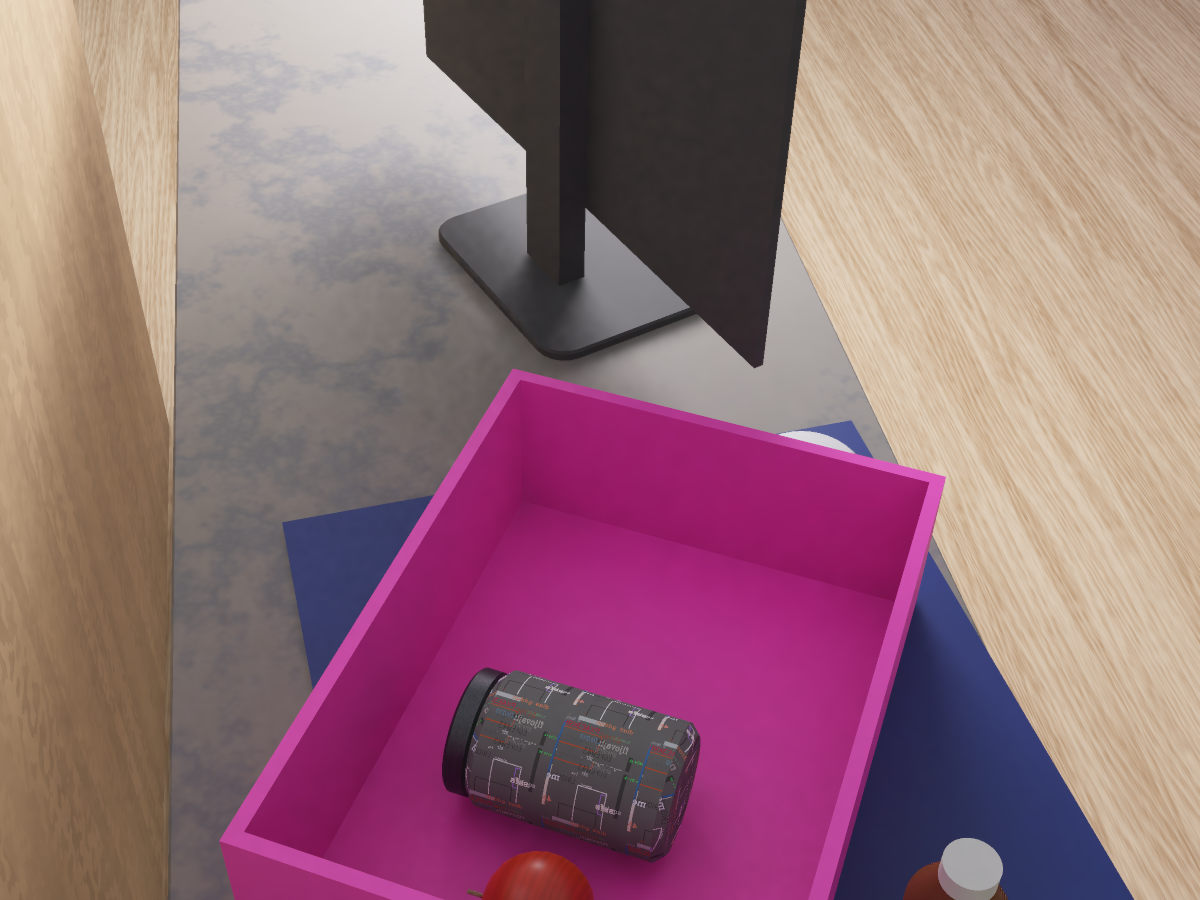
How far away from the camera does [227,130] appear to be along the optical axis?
1.515 m

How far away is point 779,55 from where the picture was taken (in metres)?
0.982

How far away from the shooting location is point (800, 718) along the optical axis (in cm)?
100.5

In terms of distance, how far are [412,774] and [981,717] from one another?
1.206ft

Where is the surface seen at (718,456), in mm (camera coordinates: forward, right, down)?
(1048, 80, 4)

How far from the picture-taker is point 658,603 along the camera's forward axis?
1.075 m

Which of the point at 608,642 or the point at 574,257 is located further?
the point at 574,257

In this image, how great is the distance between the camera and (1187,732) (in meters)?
2.062

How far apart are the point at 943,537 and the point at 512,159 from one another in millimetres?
1095

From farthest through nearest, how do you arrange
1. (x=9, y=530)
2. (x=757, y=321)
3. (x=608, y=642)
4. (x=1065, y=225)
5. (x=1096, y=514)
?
(x=1065, y=225) → (x=1096, y=514) → (x=9, y=530) → (x=757, y=321) → (x=608, y=642)

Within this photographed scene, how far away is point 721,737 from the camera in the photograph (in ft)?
3.258

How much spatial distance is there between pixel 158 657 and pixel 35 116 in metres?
0.755

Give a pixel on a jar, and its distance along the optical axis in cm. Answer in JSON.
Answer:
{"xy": [572, 761], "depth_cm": 88.5}

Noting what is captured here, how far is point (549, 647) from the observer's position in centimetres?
104.4

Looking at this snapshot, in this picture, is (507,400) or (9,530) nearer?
(507,400)

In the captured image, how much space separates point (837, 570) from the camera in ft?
3.542

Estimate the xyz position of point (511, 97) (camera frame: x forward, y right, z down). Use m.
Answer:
(1.342, -0.076, -0.303)

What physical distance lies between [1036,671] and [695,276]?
3.855ft
